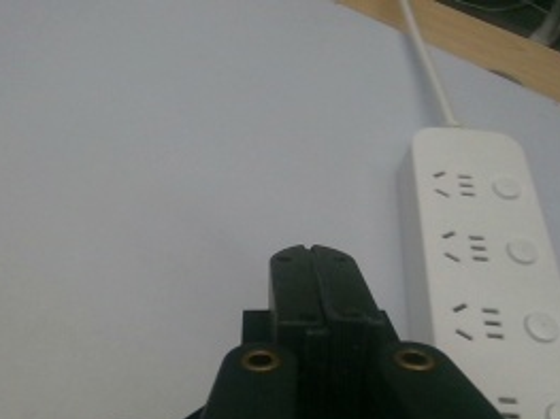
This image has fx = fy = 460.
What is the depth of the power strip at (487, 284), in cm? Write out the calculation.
True span ≈ 7.5 cm
Edge pixels: (410, 308), (557, 264)
Span in pixels = √((557 − 410)² + (308 − 264)²) = 153 px
Distance from the camera = focal length × true span ÷ span in pixels = 460 × 7.5 ÷ 153 = 22.5 cm
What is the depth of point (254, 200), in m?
0.287
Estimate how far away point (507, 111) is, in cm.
33.6
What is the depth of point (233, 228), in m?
0.276
